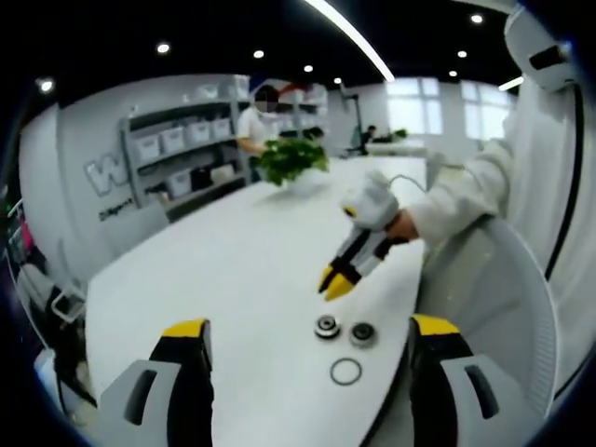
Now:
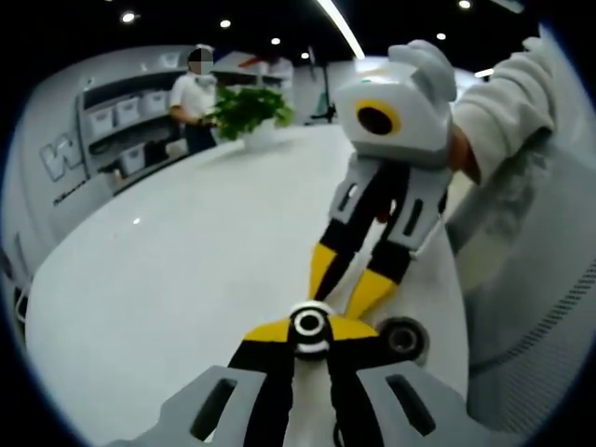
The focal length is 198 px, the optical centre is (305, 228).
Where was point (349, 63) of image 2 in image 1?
[380, 86]
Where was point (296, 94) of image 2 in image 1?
[331, 122]
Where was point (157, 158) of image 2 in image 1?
[203, 184]
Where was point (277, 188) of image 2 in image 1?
[316, 240]
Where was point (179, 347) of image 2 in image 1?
[261, 333]
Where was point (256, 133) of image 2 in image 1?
[298, 181]
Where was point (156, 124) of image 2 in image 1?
[201, 151]
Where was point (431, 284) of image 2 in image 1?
[393, 309]
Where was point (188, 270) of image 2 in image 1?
[263, 294]
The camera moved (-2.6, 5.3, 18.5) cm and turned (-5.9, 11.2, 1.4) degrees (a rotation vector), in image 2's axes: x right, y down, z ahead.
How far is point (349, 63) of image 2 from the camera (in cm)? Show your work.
In image 1: (380, 86)
Lens distortion: too large to triangulate
Depth ~ 358.4 cm
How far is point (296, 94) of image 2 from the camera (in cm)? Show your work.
In image 1: (331, 122)
Lens distortion: too large to triangulate
Depth ~ 434.5 cm
